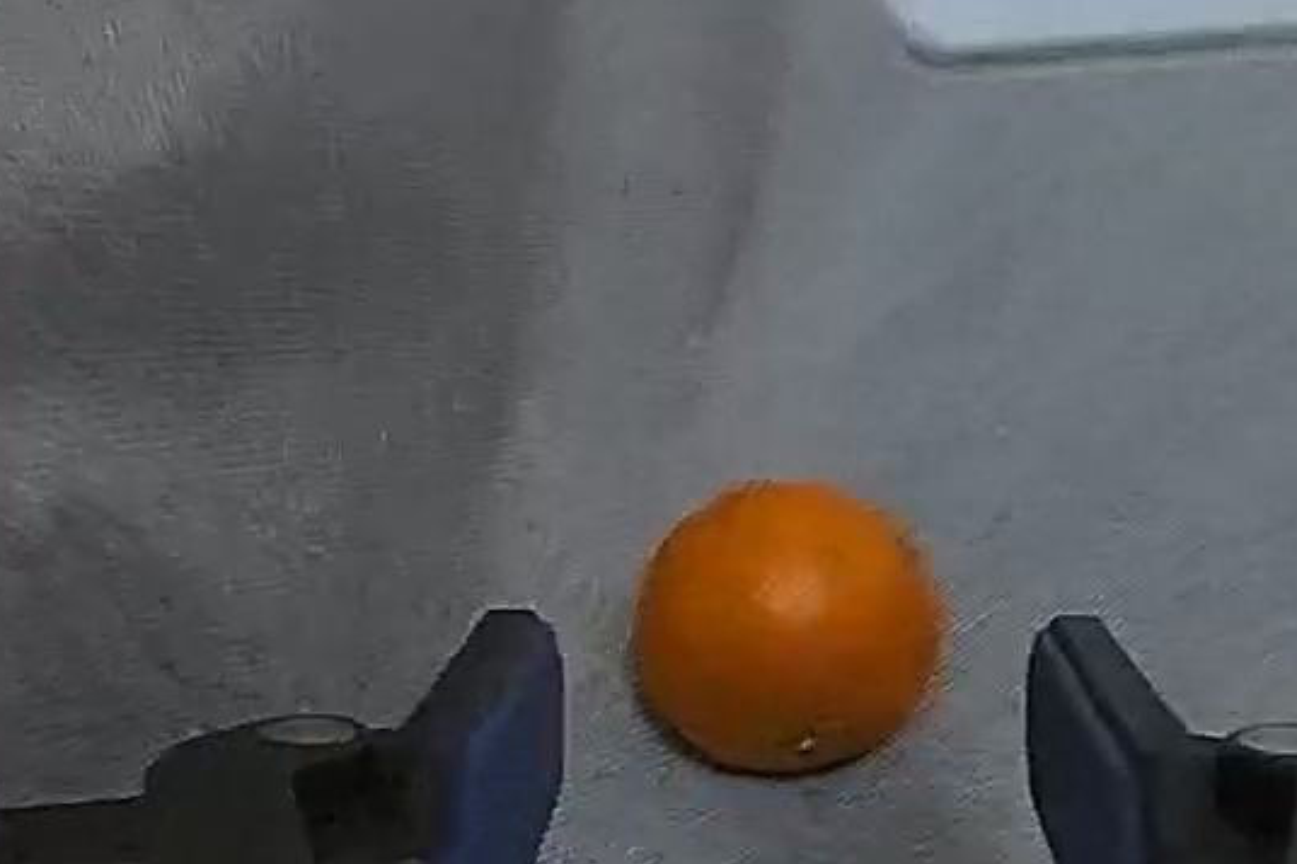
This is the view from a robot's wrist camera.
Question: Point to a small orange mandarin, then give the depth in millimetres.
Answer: column 785, row 623, 217 mm

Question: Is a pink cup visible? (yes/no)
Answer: no

